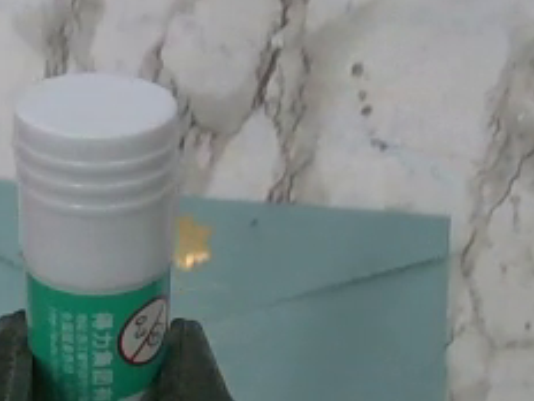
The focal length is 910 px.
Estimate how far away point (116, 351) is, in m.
0.113
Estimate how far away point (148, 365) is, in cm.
11.8
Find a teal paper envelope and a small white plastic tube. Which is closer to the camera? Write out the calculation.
Teal paper envelope: pixel (318, 307), depth ~ 34.8 cm
Small white plastic tube: pixel (93, 134), depth ~ 9.9 cm
Compare the depths: 9.9 < 34.8
Closer: small white plastic tube
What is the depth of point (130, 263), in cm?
10.7
